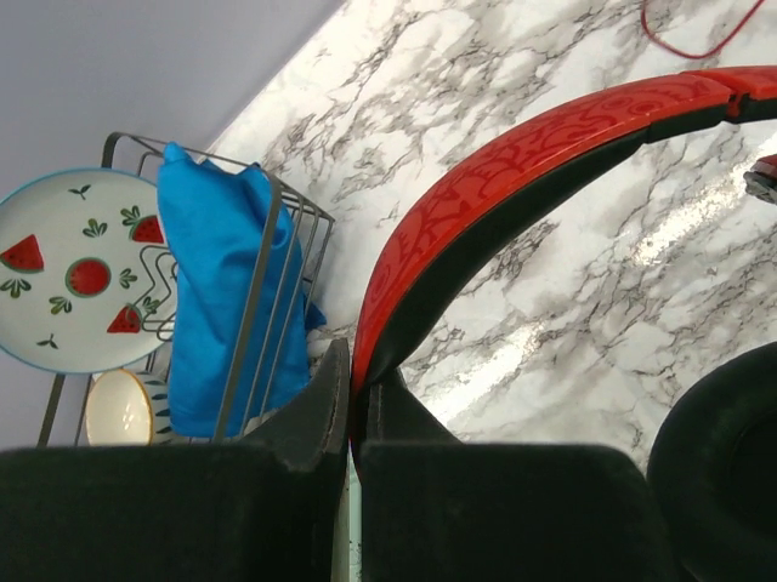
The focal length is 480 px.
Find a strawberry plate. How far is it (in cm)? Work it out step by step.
Location: (88, 263)
Edge pixels: (88, 169), (88, 372)
Span in pixels = 372 - 169 = 203 px
True span: about 20.1 cm
Distance from the camera = focal length * true span / span in pixels = 480 * 20.1 / 203 = 47.5 cm
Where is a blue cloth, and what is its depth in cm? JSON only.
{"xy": [214, 211], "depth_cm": 37.6}
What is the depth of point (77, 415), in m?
0.529
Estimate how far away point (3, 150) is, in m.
0.430
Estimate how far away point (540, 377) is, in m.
0.397
